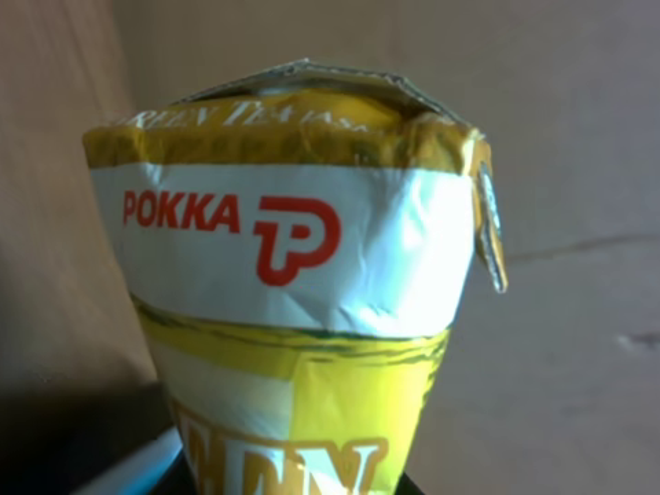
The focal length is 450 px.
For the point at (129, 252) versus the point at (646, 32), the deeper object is the point at (646, 32).
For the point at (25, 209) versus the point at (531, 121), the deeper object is the point at (531, 121).
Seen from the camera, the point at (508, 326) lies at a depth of 23 cm.
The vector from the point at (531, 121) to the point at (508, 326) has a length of 10 cm.
